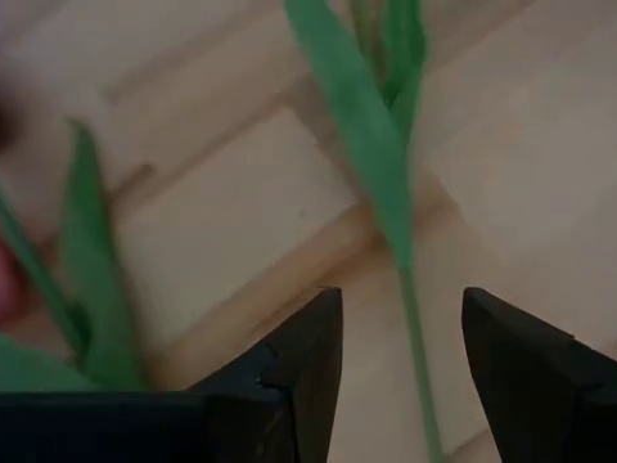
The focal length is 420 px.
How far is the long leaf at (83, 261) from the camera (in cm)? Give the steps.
Real size: about 1.8 cm
Opposite edges: (64, 266), (116, 255)
Size in pixels = sqrt((116 - 64)^2 + (266 - 255)^2) = 53 px
Depth = focal length * real size / size in pixels = 420 * 1.8 / 53 = 14.3 cm
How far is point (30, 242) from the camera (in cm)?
14.3
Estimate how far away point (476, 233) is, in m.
0.14
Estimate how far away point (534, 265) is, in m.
0.14
